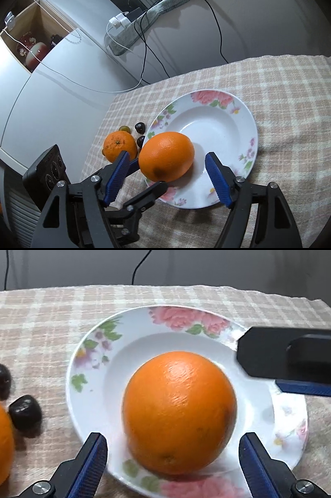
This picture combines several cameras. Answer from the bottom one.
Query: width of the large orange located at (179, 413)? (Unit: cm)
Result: 5.6
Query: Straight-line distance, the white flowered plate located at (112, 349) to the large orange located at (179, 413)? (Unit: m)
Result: 0.103
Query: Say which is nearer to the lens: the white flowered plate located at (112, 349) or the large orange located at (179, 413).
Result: large orange
